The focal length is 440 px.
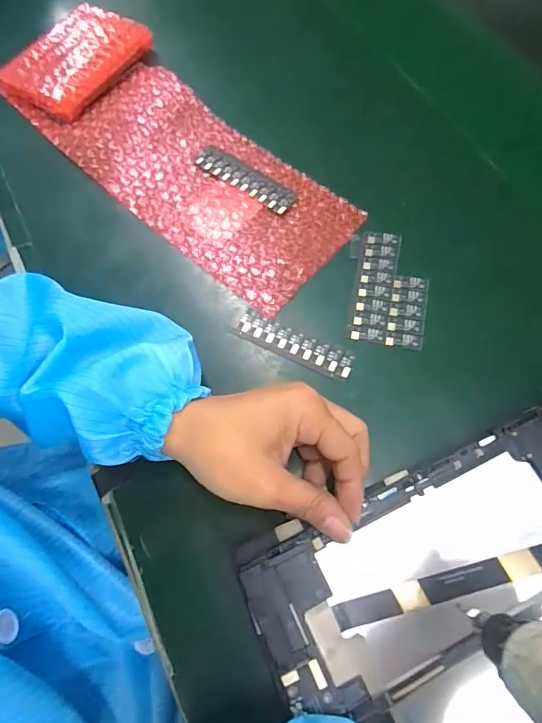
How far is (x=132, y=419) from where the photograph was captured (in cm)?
24.1

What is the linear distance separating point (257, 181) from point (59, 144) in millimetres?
188

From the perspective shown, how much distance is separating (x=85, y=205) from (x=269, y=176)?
160 millimetres

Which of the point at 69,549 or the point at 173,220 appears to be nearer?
the point at 69,549

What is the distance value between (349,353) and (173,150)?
24.3cm

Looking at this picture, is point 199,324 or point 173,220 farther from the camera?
point 173,220

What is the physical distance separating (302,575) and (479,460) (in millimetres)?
125

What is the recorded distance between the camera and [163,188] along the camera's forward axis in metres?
0.383

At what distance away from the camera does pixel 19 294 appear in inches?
11.62

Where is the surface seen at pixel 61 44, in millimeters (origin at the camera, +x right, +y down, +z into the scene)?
(-200, -303, 426)

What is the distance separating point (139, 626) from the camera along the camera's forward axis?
0.304 metres

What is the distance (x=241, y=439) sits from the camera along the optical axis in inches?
9.28

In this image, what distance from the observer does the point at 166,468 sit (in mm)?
303

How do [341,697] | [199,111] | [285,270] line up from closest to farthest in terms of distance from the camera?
[341,697], [285,270], [199,111]

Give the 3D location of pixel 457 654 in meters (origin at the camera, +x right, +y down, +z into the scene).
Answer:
(0.097, 0.153, 0.232)

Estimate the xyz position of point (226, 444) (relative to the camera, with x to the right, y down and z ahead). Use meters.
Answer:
(-0.023, 0.044, 0.236)

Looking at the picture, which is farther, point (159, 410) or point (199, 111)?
point (199, 111)

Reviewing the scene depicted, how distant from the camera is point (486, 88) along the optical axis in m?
0.975

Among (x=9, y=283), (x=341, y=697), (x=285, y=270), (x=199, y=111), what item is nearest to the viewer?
(x=341, y=697)

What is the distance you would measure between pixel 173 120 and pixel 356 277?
22.4cm

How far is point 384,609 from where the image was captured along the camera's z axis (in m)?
0.244

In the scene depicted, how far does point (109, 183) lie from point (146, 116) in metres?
0.071

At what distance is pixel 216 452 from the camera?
23.6 cm
